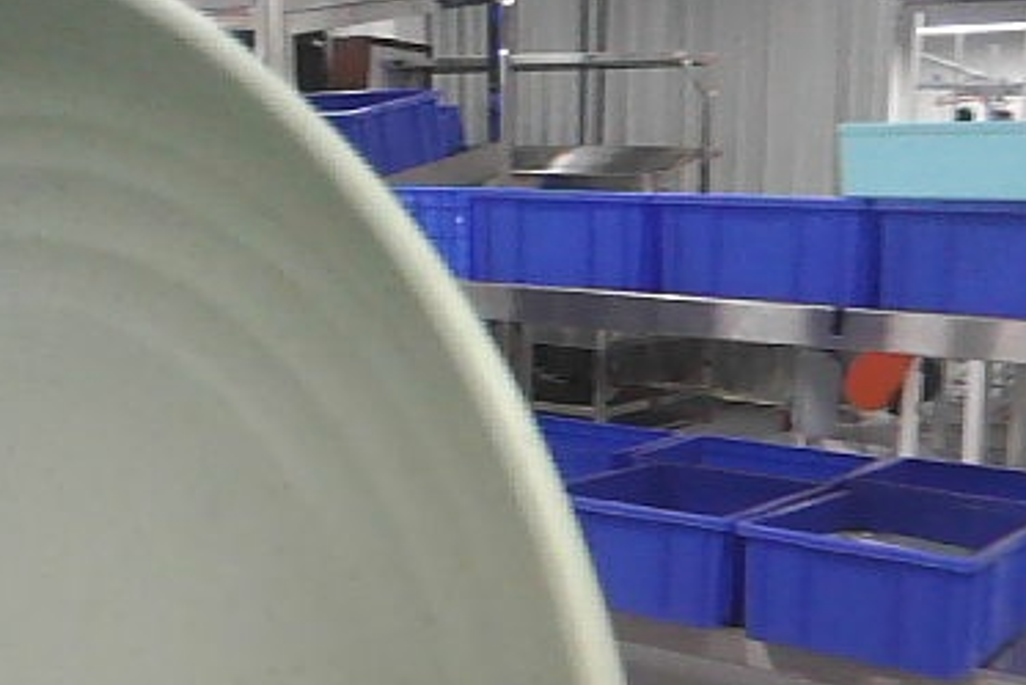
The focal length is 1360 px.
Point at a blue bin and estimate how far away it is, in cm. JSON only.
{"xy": [790, 248], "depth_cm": 171.6}
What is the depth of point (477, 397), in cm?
11.7
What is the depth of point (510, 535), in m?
0.130
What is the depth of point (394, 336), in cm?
13.6
